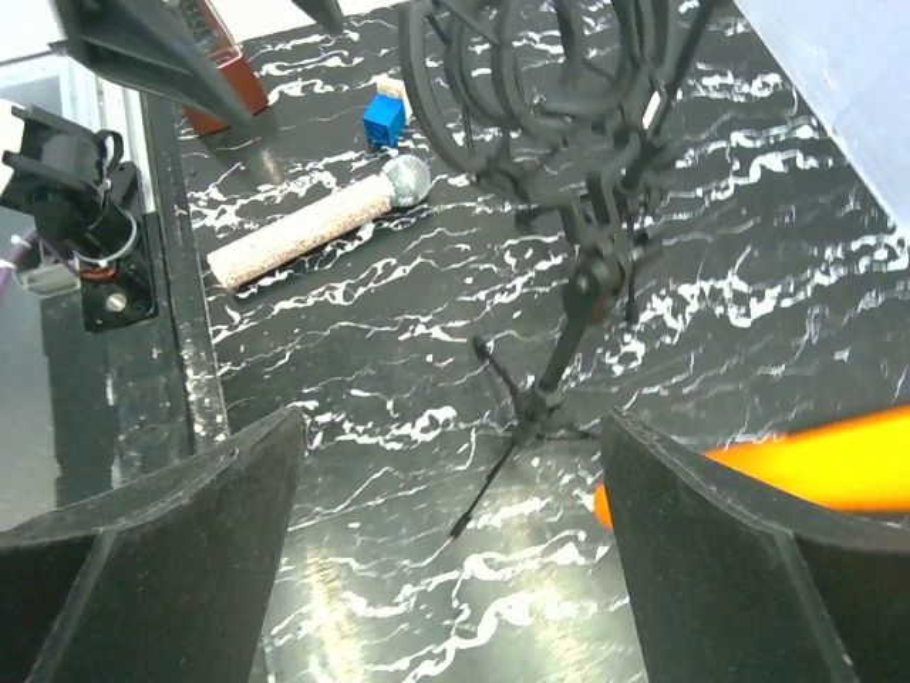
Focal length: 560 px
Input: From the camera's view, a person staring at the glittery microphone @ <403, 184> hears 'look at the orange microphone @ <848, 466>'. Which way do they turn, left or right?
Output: right
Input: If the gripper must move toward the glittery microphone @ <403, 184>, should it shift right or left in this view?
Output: left
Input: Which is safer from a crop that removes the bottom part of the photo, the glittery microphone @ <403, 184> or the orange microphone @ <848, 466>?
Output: the glittery microphone
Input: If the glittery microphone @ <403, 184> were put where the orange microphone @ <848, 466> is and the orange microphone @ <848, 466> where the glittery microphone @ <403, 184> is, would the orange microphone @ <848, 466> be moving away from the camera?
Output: yes
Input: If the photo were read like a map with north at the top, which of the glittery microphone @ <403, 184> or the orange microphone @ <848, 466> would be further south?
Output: the orange microphone
